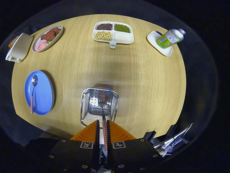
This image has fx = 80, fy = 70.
### What's the range from the camera to the wooden bench at 139,79 (inches)? Just the number.
10.2

### What's the range from the camera to the blue plate at 43,96 (inches)? Just the number.
8.4

### What's the range from the camera to the white divided tray at 113,32 (inches)? Just the number.
9.2

### What's the range from the camera to point 63,108 (inches)? Just the number.
9.1

### What's the range from the camera to point 152,99 (inches)? Just the number.
10.5

### What's the range from the camera to point 152,87 (inches)? Just the number.
10.4

